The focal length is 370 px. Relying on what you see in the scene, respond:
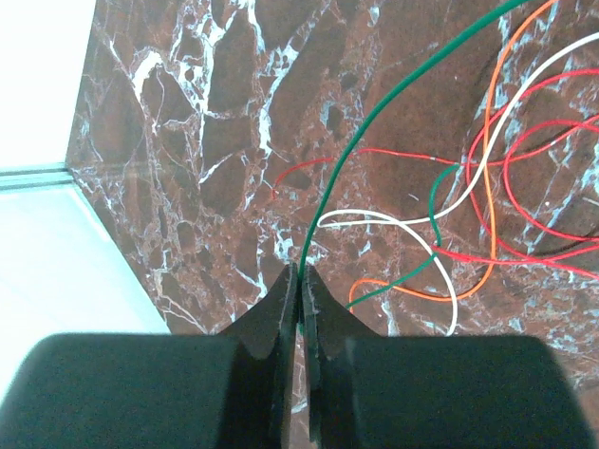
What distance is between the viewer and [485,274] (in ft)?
0.730

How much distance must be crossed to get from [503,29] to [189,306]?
38.5 cm

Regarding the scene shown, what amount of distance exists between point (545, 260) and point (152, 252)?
404 millimetres

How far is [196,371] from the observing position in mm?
32

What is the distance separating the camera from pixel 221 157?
34.4 cm

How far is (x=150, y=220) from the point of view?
0.441 m

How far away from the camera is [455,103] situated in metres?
0.214

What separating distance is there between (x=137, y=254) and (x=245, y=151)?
0.246 m

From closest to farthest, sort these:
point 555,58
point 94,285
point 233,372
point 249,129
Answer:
1. point 233,372
2. point 555,58
3. point 249,129
4. point 94,285

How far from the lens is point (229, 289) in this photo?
37.6cm

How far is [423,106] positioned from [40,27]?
46.2 cm

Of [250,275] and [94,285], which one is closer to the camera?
[250,275]

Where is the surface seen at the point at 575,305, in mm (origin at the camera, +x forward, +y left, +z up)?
(197, -149, -44)

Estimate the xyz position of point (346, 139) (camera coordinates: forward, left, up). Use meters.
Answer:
(0.262, -0.034, 0.060)

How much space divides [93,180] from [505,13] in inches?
19.99

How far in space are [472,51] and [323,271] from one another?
0.181 metres

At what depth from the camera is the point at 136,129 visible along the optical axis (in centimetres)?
42.2

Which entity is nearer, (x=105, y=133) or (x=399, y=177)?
(x=399, y=177)

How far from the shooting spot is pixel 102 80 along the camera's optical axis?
44.6cm

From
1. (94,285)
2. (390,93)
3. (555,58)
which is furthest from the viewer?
(94,285)

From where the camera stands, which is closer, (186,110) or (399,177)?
(399,177)

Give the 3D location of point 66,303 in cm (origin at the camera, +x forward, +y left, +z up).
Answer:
(48.0, 30.3, -10.3)

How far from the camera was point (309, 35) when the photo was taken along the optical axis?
263 mm
